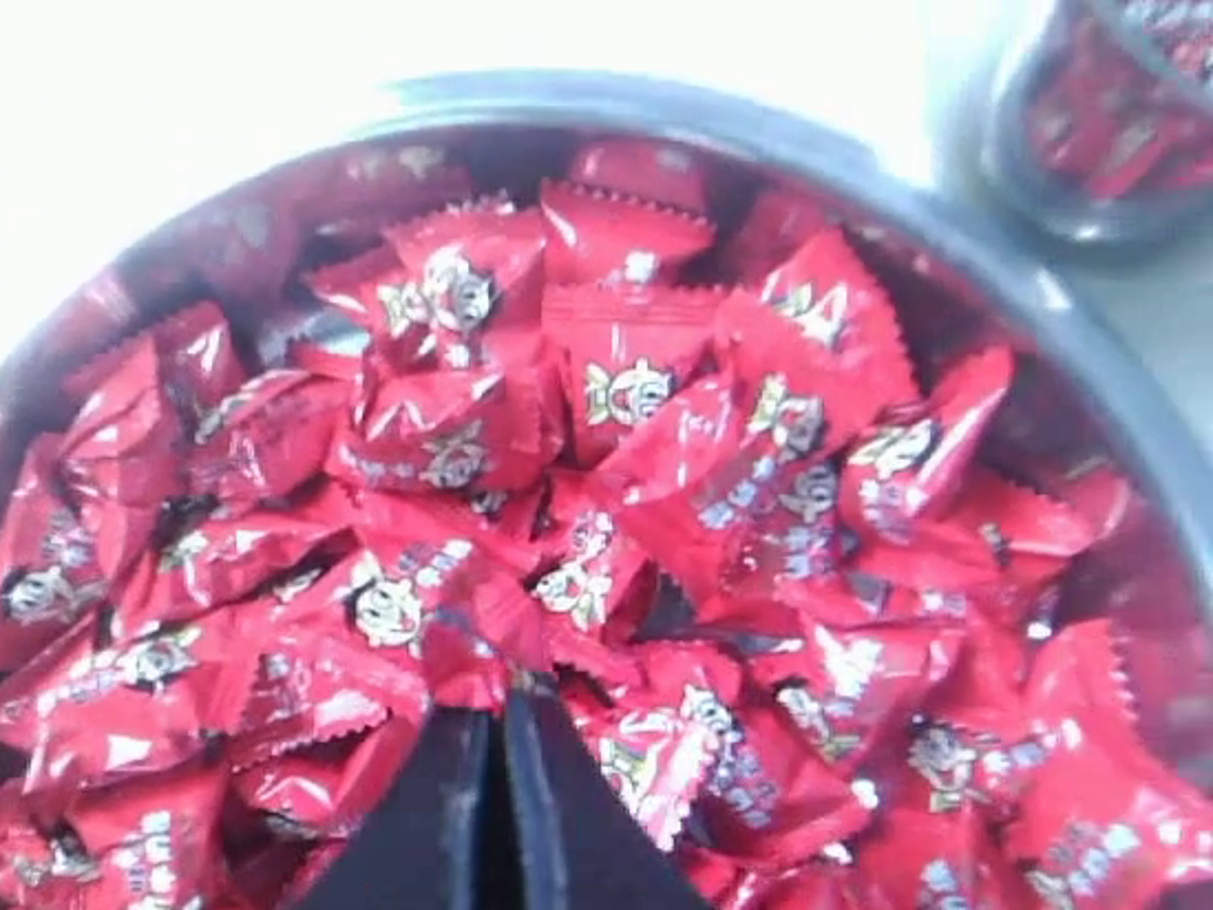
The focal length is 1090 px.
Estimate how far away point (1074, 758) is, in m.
0.166
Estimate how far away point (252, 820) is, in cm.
18.7
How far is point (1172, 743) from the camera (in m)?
0.159
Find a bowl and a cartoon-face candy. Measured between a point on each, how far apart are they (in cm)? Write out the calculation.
Bowl: pixel (1083, 420), depth ≈ 15.9 cm
Cartoon-face candy: pixel (630, 396), depth ≈ 17.9 cm
Difference across the image ≈ 6.3 cm
Depth difference = 17.9 - 15.9 = 2.0 cm
Total distance = √(difference across the image² + depth difference²) = √(6.3² + 2.0²) = 6.6 cm
